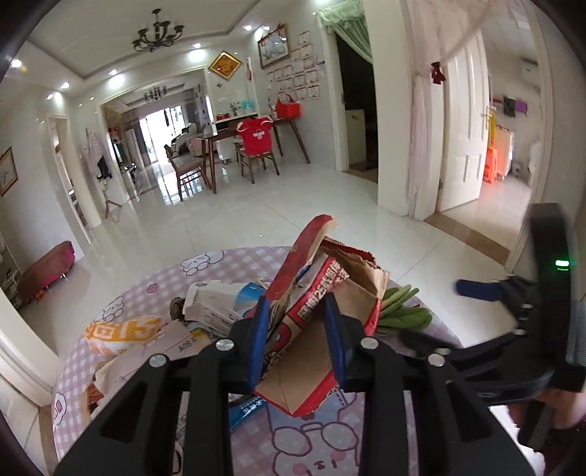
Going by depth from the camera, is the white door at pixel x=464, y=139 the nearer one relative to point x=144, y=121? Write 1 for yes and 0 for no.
1
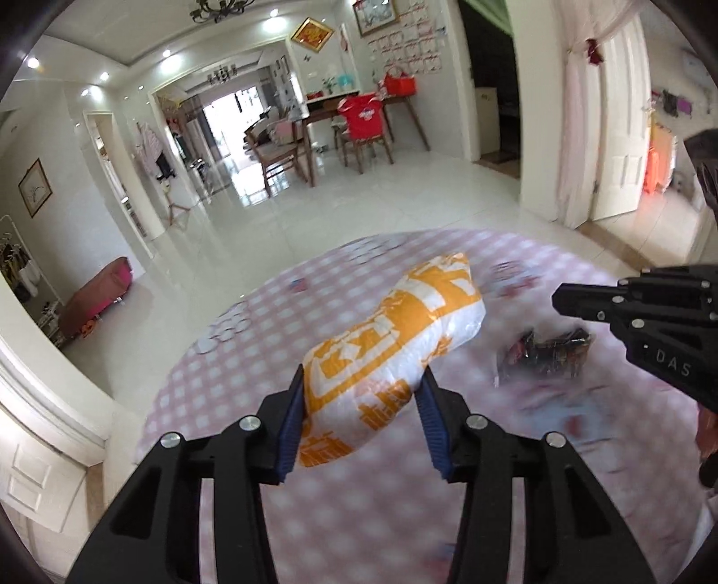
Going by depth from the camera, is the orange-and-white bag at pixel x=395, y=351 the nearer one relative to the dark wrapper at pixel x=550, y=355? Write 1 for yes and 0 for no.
1
